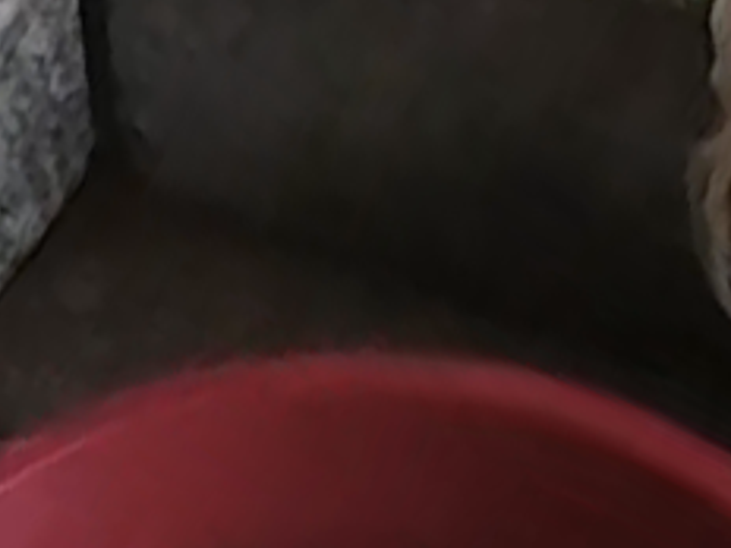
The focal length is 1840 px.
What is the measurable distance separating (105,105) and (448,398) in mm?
290

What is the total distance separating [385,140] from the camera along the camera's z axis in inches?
32.50

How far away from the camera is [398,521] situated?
26.48 inches

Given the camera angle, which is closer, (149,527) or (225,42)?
(149,527)

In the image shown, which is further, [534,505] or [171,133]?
[171,133]

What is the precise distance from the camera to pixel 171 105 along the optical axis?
86.3cm

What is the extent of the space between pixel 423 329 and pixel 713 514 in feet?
0.908

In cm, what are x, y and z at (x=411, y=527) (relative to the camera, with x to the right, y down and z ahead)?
(1.7, 9.1, 67.1)

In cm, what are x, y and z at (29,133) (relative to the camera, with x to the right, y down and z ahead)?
(-15.4, -6.4, 84.0)

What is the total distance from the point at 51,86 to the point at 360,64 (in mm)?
149

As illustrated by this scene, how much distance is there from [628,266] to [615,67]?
3.97 inches

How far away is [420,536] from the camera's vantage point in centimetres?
66.8

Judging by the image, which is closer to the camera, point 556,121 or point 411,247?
point 556,121

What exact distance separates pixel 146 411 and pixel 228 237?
9.20 inches

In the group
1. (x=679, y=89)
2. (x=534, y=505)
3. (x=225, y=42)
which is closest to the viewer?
(x=534, y=505)

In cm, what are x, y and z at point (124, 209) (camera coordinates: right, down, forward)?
(-11.8, -3.2, 90.0)

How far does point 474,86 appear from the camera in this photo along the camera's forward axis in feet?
2.577

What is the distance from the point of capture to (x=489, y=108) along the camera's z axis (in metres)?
0.793

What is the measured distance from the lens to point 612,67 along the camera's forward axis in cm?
74.7

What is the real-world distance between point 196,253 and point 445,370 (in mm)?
248

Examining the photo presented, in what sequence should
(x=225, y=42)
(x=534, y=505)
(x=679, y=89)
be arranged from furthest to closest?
1. (x=225, y=42)
2. (x=679, y=89)
3. (x=534, y=505)

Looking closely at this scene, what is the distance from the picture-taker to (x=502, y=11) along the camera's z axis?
0.748 m

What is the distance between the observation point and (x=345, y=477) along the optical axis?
679 mm
